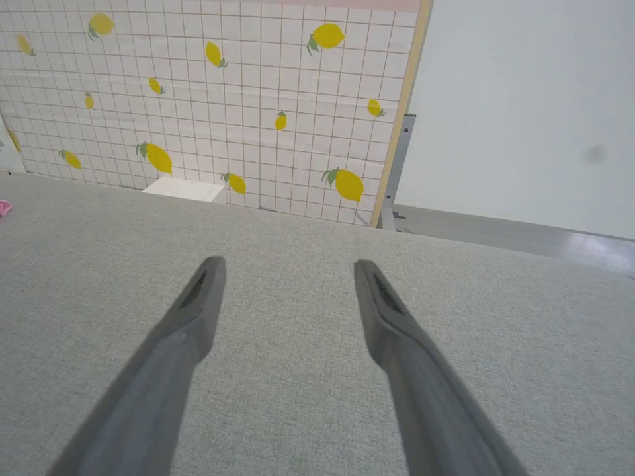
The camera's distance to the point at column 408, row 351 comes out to 77 millimeters.
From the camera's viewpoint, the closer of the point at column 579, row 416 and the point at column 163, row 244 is the point at column 579, row 416.
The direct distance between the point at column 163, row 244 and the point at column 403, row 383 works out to 339 millimeters.
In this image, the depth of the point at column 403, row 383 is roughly 75 millimeters.
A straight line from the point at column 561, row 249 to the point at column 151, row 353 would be 1351 millimeters long.
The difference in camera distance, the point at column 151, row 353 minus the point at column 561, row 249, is -1073 millimeters.
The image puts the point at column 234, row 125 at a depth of 880 millimeters.
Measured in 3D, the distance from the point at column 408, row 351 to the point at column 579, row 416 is 258 millimeters.
